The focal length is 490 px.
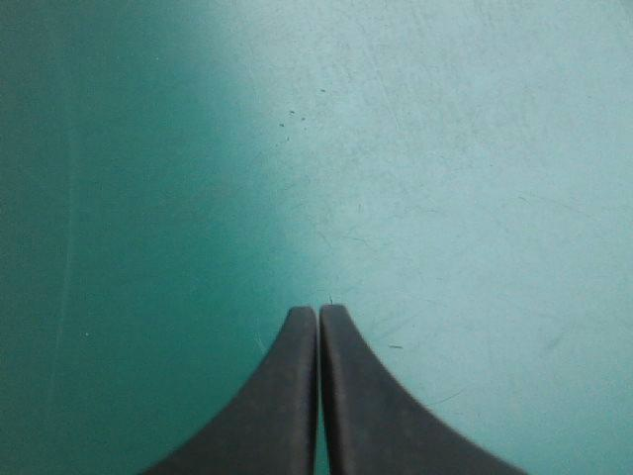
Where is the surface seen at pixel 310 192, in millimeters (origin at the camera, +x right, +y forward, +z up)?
(-2, 355, 15)

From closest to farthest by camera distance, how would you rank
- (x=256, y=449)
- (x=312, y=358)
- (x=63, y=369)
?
(x=256, y=449)
(x=312, y=358)
(x=63, y=369)

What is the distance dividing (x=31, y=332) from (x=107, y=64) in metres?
0.212

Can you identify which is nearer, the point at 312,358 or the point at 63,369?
the point at 312,358

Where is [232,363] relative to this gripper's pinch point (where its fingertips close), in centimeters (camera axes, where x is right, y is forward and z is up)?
(-5.4, 20.2, -6.7)

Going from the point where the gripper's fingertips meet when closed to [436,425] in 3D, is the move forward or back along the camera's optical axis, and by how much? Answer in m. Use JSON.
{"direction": "back", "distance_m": 0.051}

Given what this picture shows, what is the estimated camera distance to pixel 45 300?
34.2 cm

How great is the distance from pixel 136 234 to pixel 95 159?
7.0 centimetres

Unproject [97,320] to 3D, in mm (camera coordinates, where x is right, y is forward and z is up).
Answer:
(-147, 336, -73)

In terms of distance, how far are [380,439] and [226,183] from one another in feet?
1.013

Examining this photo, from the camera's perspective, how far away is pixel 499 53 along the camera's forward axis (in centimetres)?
37.8

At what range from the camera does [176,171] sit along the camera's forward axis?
36.6 cm

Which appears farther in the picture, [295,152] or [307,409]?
[295,152]

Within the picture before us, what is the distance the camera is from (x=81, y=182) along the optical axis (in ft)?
1.206

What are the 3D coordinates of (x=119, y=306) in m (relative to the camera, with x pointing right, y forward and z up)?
(-0.133, 0.338, -0.064)

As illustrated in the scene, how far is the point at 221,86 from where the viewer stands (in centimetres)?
38.6

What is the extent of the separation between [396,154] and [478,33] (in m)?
0.122

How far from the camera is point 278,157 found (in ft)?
1.196

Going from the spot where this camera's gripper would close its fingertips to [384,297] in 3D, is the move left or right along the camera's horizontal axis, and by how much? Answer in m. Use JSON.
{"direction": "right", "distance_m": 0.046}

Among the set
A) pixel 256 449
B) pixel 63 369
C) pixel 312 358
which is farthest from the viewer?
pixel 63 369

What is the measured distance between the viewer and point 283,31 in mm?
398

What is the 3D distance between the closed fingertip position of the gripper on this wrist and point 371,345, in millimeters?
210

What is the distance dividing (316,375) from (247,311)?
23.9 centimetres

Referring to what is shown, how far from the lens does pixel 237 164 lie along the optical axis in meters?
0.365

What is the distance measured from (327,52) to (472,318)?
22.7 centimetres

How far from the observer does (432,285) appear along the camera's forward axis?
0.329 meters
